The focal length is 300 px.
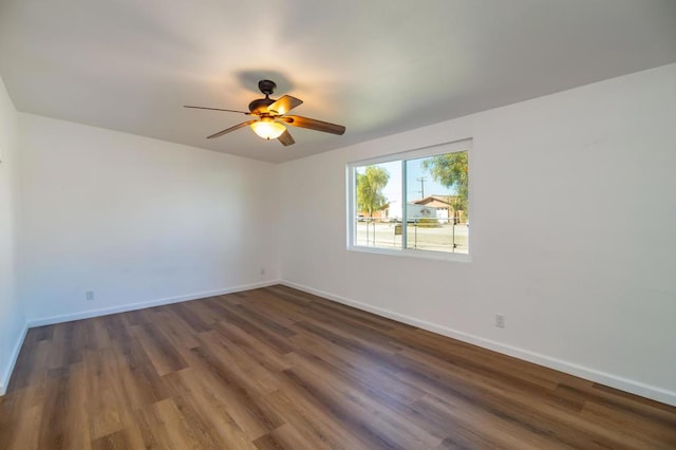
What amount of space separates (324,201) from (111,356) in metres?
3.23

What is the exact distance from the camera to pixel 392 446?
5.59 ft

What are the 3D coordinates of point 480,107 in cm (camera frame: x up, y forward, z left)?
(112, 283, -135)

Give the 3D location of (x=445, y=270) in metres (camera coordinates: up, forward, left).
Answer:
(-0.51, 3.27, -1.18)

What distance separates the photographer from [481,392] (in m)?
2.22

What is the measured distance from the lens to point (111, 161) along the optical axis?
3.99m

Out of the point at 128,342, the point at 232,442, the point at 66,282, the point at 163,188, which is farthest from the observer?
the point at 163,188

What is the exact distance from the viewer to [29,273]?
3.46 metres

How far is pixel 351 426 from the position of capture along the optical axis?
1.87 meters

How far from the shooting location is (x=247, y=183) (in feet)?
17.6

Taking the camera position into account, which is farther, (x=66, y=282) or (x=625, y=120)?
(x=66, y=282)

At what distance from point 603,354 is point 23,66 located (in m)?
5.03

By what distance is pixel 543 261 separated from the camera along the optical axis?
8.54 ft

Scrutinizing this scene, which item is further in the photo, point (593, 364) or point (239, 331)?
point (239, 331)

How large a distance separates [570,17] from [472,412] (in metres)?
2.44

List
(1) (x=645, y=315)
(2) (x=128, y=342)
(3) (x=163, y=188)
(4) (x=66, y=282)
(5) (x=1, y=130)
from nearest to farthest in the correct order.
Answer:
(1) (x=645, y=315) → (5) (x=1, y=130) → (2) (x=128, y=342) → (4) (x=66, y=282) → (3) (x=163, y=188)

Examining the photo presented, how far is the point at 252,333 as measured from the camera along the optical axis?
3361 millimetres

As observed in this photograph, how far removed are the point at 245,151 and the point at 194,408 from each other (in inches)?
149

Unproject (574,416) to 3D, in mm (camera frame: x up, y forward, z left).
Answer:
(-1260, 1950, -1552)

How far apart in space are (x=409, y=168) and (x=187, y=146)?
134 inches

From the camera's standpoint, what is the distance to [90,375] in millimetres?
2469

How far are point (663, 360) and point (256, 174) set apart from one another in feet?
17.8
